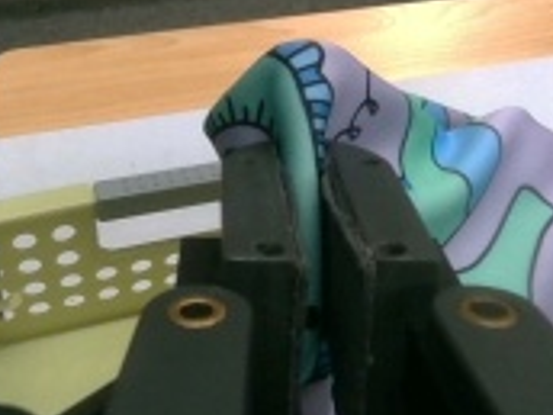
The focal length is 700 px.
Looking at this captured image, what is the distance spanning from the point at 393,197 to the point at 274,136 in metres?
0.026

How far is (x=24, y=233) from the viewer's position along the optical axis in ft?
0.853

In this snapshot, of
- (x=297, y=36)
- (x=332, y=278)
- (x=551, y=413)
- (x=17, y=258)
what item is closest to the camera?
(x=551, y=413)

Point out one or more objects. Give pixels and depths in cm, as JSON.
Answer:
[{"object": "basket", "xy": [14, 271], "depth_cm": 27.4}]

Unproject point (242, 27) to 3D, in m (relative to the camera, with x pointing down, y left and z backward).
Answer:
(-0.129, 0.025, -0.492)

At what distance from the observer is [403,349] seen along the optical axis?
0.081 meters

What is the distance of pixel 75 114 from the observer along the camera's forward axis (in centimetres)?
42.1

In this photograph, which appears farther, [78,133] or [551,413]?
[78,133]

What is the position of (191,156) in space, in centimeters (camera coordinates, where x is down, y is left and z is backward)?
(-2.9, 4.8, -39.0)

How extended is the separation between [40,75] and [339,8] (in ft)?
3.731

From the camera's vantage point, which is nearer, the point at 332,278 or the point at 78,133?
the point at 332,278

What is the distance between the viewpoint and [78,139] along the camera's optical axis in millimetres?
383

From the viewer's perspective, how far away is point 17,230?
258mm

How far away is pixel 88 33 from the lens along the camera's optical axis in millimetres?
1327

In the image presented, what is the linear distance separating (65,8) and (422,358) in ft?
4.650

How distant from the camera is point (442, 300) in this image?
0.075m

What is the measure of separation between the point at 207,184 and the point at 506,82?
270 millimetres

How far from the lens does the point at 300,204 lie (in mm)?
99
